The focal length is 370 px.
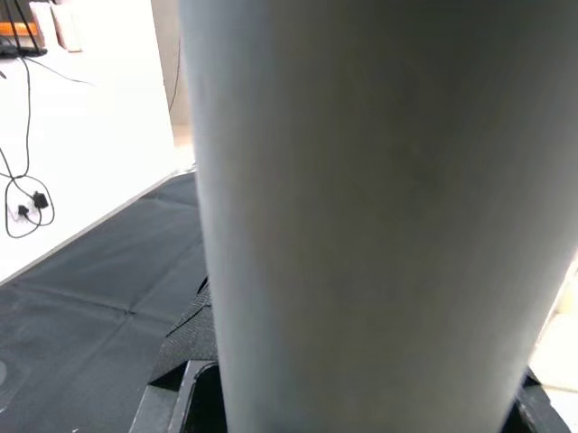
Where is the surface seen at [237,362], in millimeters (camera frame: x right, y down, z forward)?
(-9, 26, 63)

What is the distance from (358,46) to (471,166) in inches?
0.76

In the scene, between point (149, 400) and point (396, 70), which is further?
point (149, 400)

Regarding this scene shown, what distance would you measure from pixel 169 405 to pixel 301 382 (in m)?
0.023

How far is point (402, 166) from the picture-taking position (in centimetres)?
4.3

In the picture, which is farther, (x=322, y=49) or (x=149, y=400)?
(x=149, y=400)

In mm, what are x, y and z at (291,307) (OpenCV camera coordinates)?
(0, 14, 54)

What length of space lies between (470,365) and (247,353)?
0.035 meters

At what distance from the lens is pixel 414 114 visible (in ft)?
0.135

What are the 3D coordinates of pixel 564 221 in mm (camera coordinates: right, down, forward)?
(36, 1, 49)

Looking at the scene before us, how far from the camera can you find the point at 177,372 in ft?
0.217

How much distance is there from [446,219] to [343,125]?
1.7cm

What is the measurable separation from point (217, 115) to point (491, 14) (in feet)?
0.111

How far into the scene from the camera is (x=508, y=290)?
0.165 feet

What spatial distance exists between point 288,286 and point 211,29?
3.6 centimetres

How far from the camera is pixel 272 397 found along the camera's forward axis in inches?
2.44

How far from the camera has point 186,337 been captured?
7.1 cm

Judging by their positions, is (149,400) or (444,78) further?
(149,400)

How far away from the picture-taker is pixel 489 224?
4.6cm

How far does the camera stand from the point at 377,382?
0.057 m

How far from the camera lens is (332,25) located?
4.0 cm
